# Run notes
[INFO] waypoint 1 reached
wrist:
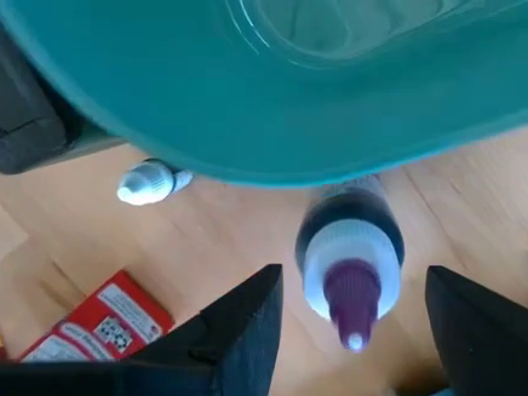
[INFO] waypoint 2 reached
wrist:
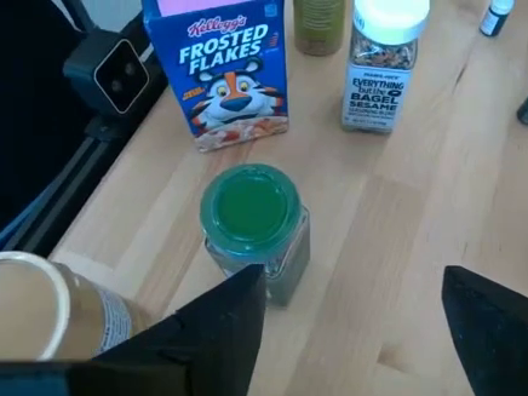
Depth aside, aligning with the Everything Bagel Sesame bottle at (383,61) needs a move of 2.8 cm right and 6.1 cm up.
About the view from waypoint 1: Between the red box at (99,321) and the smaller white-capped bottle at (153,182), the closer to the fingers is the smaller white-capped bottle.
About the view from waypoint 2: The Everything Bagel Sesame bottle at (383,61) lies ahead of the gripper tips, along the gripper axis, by 16.7 cm.
